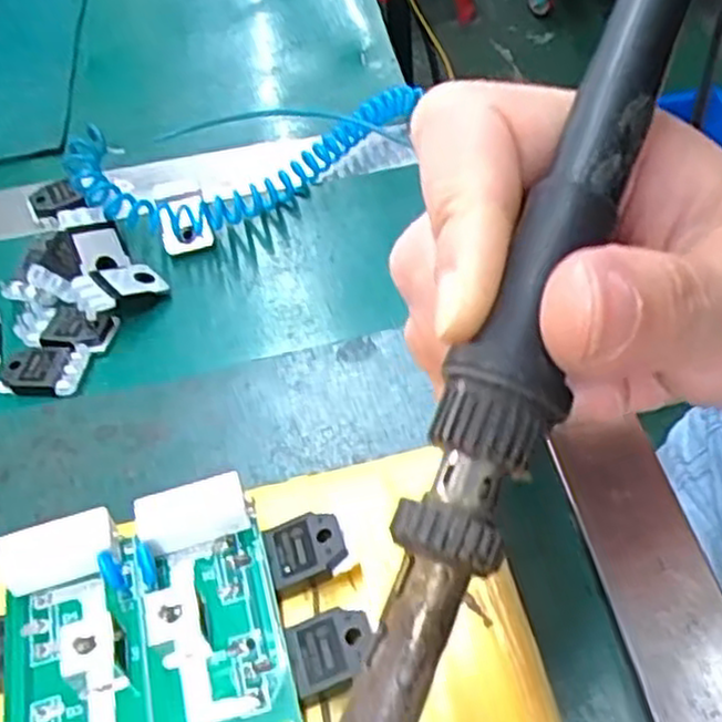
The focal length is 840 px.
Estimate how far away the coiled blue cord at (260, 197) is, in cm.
29.7
